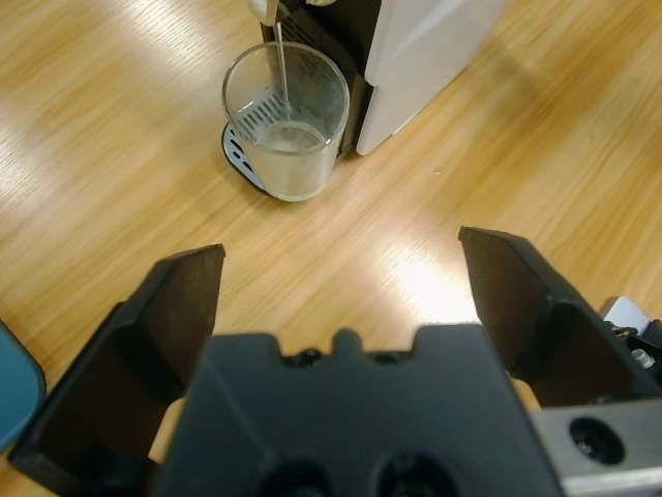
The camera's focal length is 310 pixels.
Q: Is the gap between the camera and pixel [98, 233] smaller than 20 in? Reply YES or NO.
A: YES.
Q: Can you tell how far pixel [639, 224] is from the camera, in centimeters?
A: Around 32 cm.
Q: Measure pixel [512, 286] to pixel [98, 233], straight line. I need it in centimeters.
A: Around 30 cm.
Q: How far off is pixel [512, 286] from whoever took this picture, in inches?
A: Around 3 in.
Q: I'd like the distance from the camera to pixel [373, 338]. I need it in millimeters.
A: Around 270 mm.
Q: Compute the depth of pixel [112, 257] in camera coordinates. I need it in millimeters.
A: Around 253 mm.
